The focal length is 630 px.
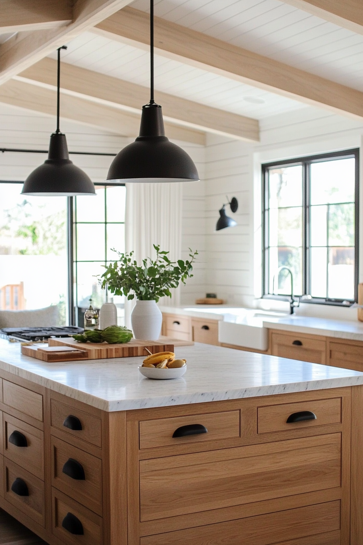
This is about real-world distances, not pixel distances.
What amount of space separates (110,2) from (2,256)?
447cm

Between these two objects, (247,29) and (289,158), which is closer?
(247,29)

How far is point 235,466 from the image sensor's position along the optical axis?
2459mm

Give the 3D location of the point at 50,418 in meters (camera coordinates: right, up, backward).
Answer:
(-0.57, -0.64, -2.72)

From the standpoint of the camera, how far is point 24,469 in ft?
9.87

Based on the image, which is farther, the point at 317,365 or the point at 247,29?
the point at 247,29

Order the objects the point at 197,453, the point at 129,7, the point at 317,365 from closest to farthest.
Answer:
the point at 197,453 → the point at 317,365 → the point at 129,7

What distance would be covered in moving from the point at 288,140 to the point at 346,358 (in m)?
2.32

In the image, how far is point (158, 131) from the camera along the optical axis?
9.12 ft

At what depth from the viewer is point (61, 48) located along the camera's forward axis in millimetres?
4820

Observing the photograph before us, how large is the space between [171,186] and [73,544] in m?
4.61

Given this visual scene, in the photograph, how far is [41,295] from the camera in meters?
7.32

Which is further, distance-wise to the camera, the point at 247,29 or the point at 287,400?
the point at 247,29

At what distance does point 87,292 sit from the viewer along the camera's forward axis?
650cm

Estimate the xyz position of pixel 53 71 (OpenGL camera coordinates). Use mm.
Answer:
(-1055, 1658, -5168)

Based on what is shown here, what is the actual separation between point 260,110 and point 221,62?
5.26 ft

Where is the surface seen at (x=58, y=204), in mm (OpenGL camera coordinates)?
(-1324, 733, -6719)

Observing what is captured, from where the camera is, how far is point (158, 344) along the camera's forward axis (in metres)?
3.37

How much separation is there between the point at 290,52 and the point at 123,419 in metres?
2.98

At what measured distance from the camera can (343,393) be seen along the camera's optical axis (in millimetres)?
2711

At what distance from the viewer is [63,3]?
358 centimetres

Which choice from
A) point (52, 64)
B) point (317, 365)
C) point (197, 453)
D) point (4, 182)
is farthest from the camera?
point (4, 182)

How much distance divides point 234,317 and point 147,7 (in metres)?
2.68
